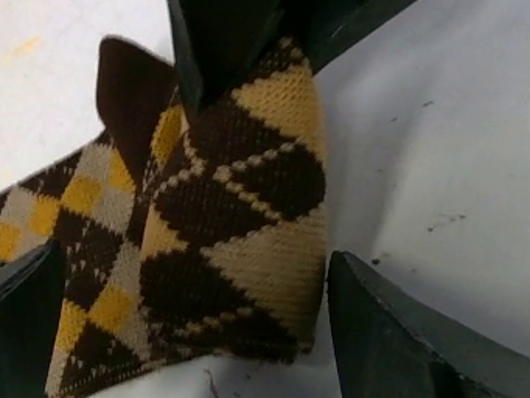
Give me the fingertip distance to the tan argyle sock.
approximately 0.013m
